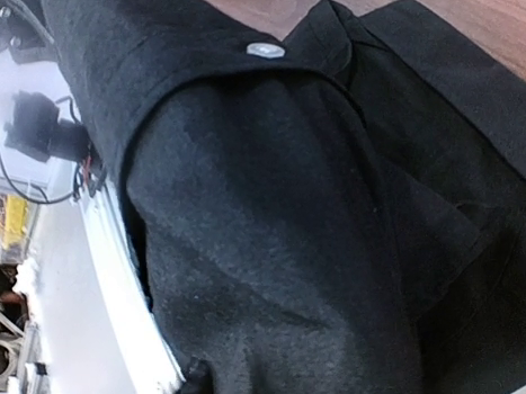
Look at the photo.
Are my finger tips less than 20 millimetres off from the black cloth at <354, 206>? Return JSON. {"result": false}
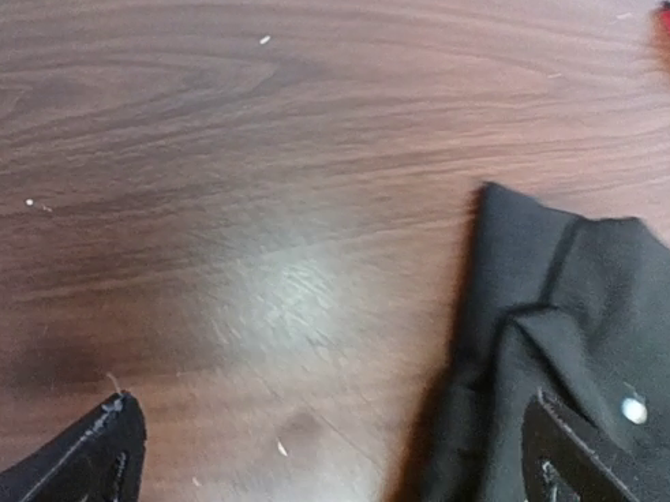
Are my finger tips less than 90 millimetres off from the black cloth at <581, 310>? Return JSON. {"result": false}
